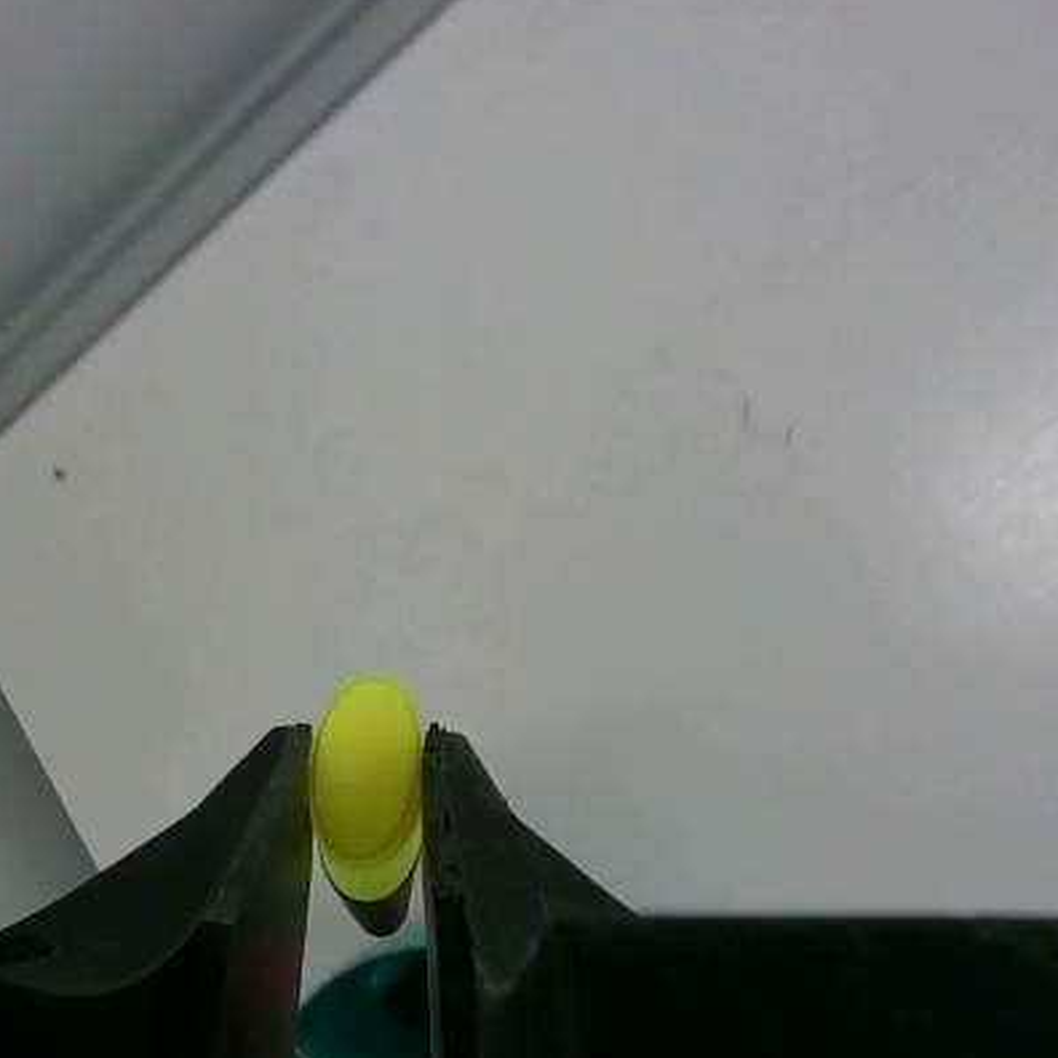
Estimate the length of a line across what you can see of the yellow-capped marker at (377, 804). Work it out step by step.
Actual size ≈ 1.2 cm
Endpoints: (311, 804), (420, 804)
Apparent size = 420 - 311 = 109 px
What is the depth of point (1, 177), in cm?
47.4
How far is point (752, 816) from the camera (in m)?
0.384
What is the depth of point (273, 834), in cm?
10.4
